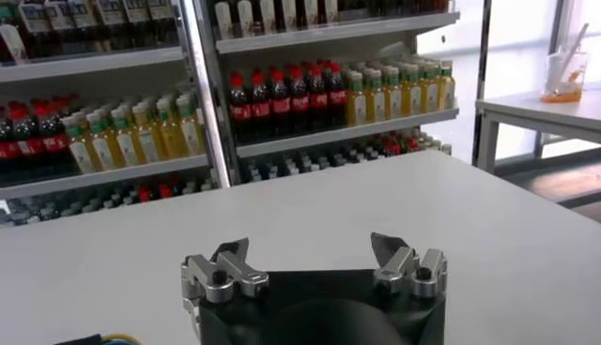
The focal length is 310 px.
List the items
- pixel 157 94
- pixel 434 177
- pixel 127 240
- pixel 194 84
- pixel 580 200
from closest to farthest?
pixel 127 240 < pixel 434 177 < pixel 194 84 < pixel 157 94 < pixel 580 200

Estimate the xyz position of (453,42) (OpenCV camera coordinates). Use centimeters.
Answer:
(79.6, -71.5, 165.4)

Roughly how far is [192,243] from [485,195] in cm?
43.8

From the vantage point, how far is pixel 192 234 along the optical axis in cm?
46.0

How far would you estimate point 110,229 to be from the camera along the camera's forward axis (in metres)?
0.500

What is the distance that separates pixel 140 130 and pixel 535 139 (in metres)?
2.440

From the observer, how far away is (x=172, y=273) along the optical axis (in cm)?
38.1

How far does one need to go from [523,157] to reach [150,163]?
92.57 inches

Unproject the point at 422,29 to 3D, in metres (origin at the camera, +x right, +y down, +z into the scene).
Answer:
(0.515, -0.642, 1.353)

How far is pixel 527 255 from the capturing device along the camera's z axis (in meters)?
0.339

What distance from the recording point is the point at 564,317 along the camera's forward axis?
0.868 ft

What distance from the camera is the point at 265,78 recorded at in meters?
1.097

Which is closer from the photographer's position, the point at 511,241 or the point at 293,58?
the point at 511,241

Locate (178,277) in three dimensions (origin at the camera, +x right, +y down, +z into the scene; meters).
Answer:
(-0.150, 0.122, 0.372)

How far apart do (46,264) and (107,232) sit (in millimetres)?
84

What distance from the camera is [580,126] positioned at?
0.769 m

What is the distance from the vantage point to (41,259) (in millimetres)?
444

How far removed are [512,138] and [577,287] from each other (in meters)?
2.204

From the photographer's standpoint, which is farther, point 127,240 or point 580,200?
point 580,200

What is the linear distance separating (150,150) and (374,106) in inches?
31.75

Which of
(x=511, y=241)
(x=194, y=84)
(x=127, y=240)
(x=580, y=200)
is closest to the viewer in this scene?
(x=511, y=241)

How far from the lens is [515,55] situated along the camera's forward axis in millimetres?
1899

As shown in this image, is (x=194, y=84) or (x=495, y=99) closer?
(x=194, y=84)
